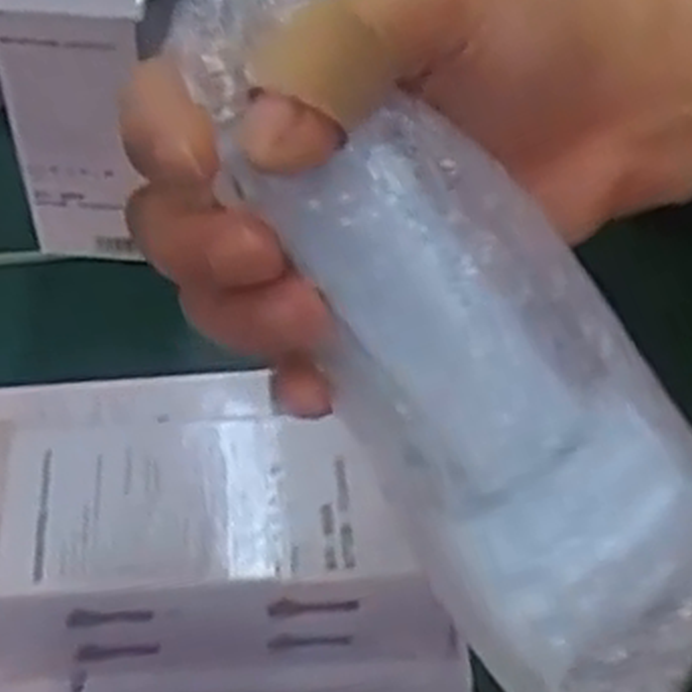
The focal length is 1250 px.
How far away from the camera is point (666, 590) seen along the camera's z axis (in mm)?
275

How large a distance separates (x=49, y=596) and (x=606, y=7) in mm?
263

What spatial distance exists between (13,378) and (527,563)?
0.52 m

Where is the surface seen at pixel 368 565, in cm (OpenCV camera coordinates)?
(0.8, 7.7, 43.6)

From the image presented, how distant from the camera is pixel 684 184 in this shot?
319 millimetres

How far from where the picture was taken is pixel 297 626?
0.46 m

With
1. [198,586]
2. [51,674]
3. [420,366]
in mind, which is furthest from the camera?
[51,674]

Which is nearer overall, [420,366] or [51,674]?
[420,366]

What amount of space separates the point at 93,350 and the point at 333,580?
34.3 centimetres

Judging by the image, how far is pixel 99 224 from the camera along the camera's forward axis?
68.8cm

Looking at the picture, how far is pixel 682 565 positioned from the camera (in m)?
0.28

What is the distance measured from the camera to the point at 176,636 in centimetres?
45.9

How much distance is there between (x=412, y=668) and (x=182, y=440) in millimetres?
127

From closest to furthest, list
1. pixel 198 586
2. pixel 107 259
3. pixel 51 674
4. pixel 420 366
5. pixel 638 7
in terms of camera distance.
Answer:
pixel 420 366 → pixel 638 7 → pixel 198 586 → pixel 51 674 → pixel 107 259

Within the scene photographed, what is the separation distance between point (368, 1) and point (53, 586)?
24.6 centimetres

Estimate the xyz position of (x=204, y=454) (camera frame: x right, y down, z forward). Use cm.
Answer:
(-5.2, 4.1, 46.3)

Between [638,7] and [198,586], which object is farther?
[198,586]

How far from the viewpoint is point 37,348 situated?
0.73m

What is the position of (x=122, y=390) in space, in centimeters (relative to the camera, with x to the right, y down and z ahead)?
(-10.1, 2.0, 56.2)

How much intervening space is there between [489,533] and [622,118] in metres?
0.11

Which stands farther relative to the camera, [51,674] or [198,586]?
[51,674]

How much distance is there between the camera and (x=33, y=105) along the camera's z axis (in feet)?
2.07

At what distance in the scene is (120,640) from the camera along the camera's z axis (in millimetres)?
453
